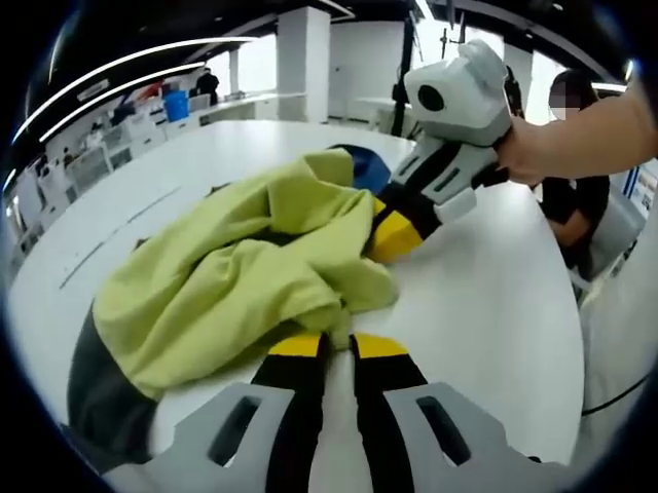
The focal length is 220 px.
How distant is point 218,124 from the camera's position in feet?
2.300

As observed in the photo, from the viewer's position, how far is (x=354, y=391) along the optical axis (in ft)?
0.317

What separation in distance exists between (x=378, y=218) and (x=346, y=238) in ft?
0.132

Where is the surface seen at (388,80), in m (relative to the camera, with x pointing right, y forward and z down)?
(0.969, 3.243, -3.099)

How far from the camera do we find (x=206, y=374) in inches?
3.50

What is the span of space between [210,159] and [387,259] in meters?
0.405

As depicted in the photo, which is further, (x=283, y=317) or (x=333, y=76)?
(x=333, y=76)

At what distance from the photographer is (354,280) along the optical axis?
0.126 metres

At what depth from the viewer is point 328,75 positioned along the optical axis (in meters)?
3.276

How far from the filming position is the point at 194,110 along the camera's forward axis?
2187 millimetres

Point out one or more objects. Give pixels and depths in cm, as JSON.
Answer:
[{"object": "garment", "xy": [238, 277], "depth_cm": 11.8}, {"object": "white counter", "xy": [494, 298], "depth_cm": 14.1}]

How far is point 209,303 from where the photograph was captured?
0.108 metres

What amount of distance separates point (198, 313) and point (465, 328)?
6.74 inches

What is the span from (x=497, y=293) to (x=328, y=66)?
179.43 inches

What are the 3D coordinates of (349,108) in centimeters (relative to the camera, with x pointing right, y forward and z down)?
(24.2, 391.7, -279.3)

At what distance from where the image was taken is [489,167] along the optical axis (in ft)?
0.402

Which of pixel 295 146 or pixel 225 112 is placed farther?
pixel 225 112

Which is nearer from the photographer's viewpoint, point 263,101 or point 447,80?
point 447,80
